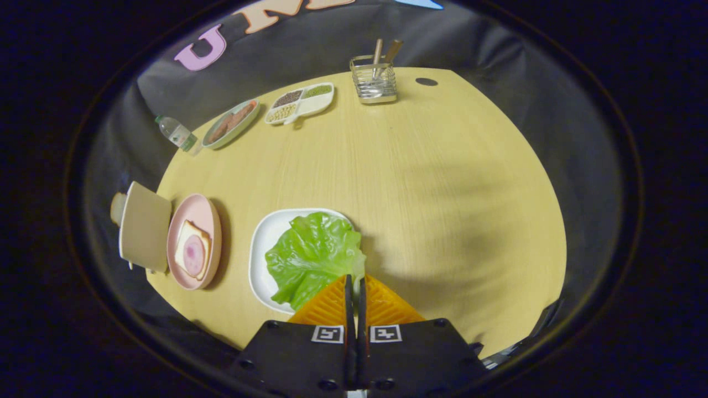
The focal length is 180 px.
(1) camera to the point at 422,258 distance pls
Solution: approx. 0.174m
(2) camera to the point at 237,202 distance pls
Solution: approx. 0.260m
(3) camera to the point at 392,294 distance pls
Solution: approx. 0.105m
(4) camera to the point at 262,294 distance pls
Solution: approx. 0.179m
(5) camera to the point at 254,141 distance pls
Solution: approx. 0.327m
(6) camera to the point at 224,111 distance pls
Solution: approx. 0.553m
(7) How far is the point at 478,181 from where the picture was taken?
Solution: approx. 0.200m
